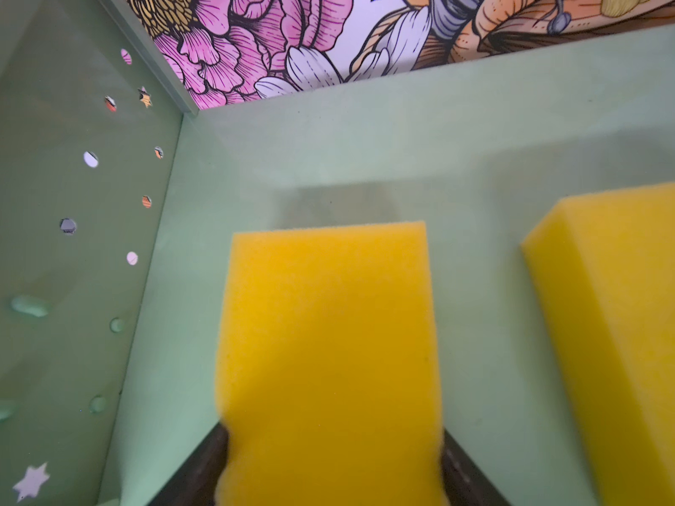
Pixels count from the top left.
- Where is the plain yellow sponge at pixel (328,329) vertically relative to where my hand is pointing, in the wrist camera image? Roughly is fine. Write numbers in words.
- Up by three centimetres.
